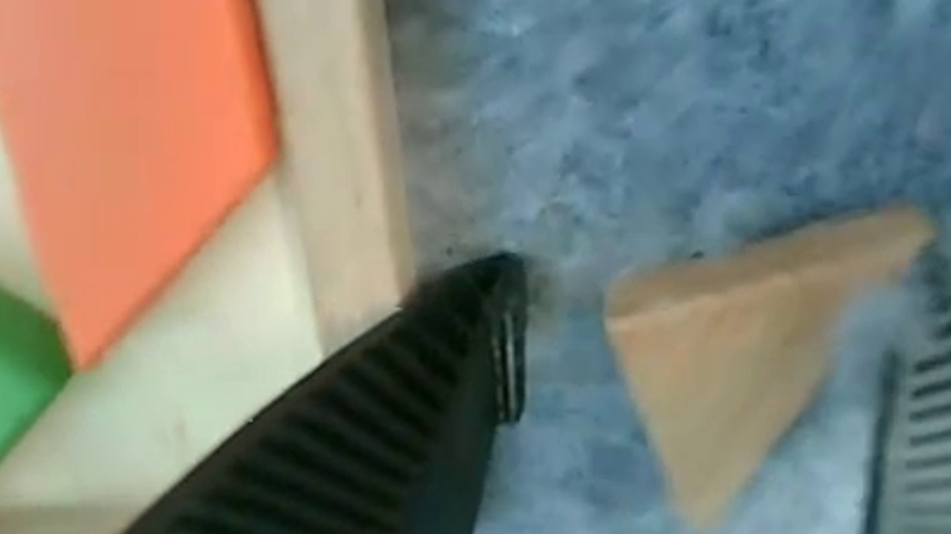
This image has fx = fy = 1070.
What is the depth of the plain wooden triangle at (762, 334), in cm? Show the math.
True size ~ 2.0 cm
Edges: (672, 265), (822, 380)
Apparent size = sqrt((822 - 672)**2 + (380 - 265)**2) = 189 px
Distance from the camera = focal length * true size / apparent size = 1070 * 2.0 / 189 = 11.3 cm
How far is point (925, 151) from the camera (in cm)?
10.9
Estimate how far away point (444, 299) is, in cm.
11.1
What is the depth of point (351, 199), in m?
0.103
